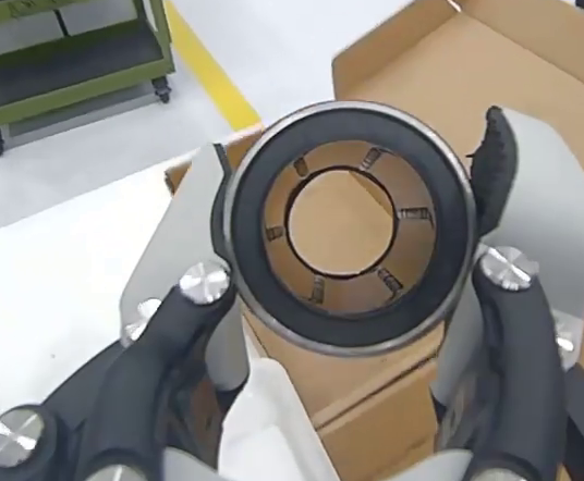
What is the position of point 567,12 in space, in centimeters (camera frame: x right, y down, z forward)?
(29.8, -24.5, 51.2)

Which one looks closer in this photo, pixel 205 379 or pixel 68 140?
pixel 205 379

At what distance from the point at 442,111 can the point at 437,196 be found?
49.6 centimetres

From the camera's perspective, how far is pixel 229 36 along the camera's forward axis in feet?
6.407

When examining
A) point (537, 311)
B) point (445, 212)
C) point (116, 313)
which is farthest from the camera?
point (116, 313)

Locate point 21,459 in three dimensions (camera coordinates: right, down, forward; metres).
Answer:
(-0.037, 0.030, 0.078)

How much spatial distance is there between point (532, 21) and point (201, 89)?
4.531 feet

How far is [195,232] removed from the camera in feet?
0.334

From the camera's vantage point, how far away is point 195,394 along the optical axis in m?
0.088

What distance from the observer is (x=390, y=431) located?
431 millimetres

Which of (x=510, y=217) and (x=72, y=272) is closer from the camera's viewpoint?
(x=510, y=217)

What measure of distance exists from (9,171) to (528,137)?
1750 mm

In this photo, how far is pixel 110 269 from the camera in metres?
0.598

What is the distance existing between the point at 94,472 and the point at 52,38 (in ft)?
6.509

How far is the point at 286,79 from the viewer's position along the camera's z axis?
5.768ft

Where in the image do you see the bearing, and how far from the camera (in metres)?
[350, 243], 0.577 metres

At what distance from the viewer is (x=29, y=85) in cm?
160.1

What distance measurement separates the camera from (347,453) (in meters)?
0.421
